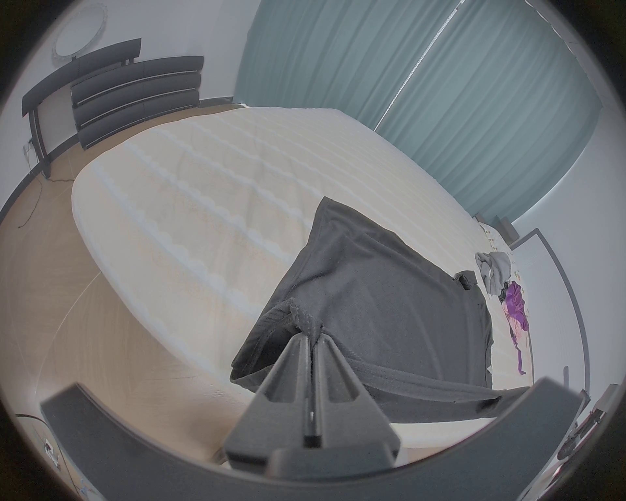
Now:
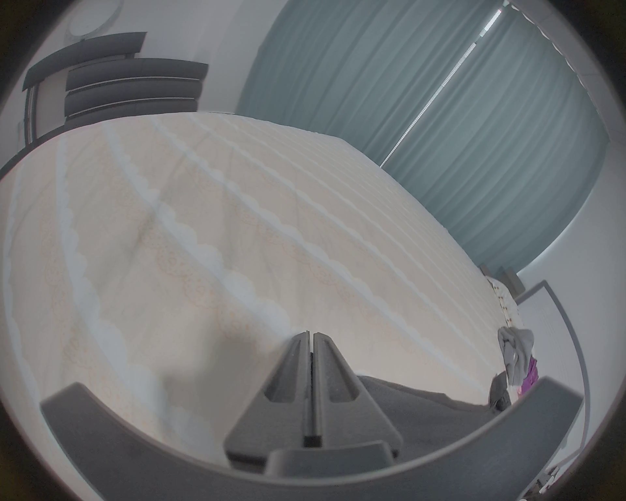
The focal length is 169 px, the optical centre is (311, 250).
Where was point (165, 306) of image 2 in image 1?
[281, 185]
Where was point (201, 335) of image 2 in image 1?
[294, 192]
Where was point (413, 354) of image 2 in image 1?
[376, 218]
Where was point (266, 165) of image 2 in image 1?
[294, 140]
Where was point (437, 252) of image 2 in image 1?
[411, 189]
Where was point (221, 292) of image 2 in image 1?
[296, 183]
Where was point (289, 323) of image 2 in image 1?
[319, 193]
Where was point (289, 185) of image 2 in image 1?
[308, 149]
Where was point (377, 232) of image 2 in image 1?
[358, 171]
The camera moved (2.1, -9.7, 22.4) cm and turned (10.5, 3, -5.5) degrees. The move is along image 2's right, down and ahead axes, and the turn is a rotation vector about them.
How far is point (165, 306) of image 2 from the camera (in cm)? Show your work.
Same point in image 1: (281, 185)
Lens distortion: too large to triangulate
Estimated depth: about 7.3 cm
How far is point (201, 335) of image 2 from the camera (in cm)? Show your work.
Same point in image 1: (294, 192)
Lens distortion: too large to triangulate
Estimated depth: about 7.5 cm
